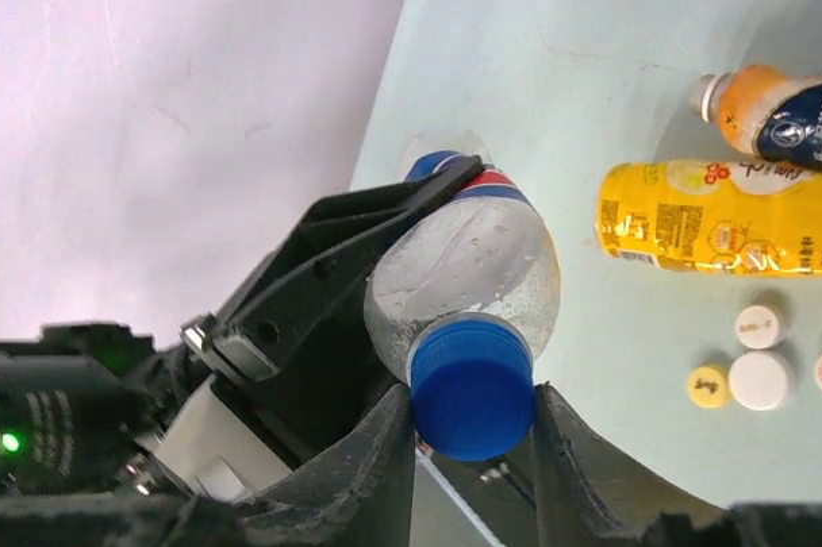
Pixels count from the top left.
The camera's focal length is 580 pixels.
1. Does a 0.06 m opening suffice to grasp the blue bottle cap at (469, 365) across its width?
yes
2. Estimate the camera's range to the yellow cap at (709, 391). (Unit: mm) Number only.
405
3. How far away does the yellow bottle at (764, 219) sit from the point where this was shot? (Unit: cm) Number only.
34
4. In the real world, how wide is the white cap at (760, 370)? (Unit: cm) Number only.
4
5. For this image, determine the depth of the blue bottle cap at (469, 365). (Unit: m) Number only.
0.13
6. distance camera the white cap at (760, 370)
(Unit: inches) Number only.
15
